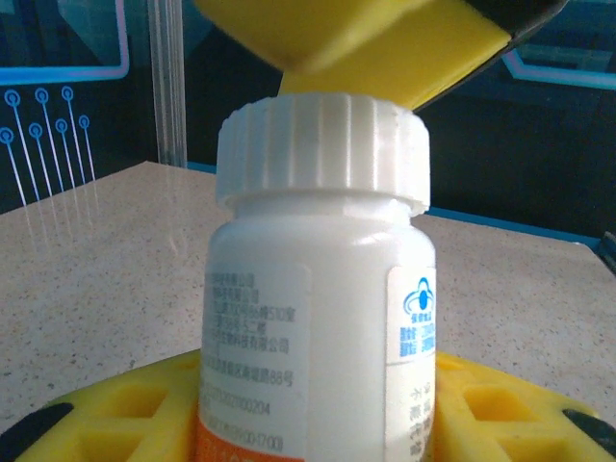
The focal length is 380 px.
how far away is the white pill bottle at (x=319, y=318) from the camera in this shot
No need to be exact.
0.05 metres
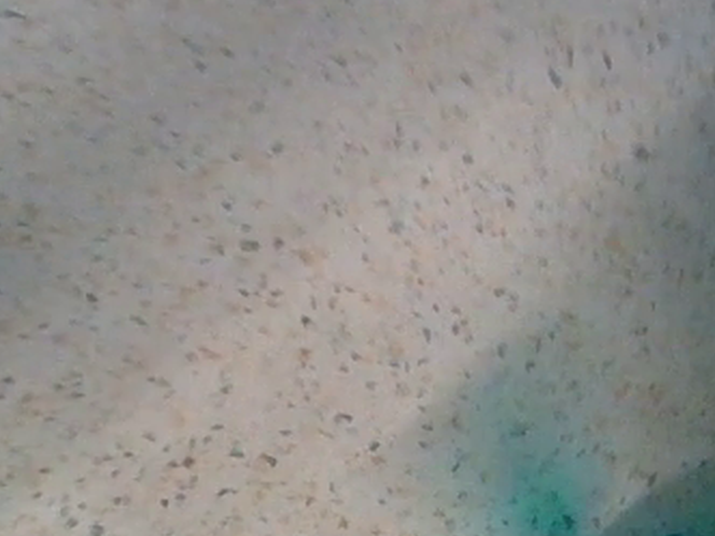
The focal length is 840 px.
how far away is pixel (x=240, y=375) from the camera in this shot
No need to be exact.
0.22 metres
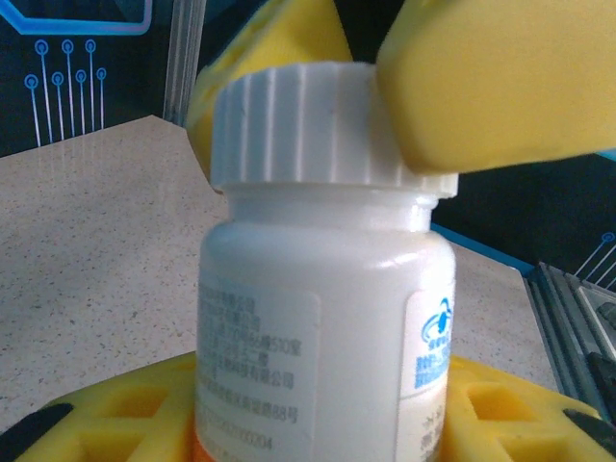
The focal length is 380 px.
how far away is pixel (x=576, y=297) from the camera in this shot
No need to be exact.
0.59 metres
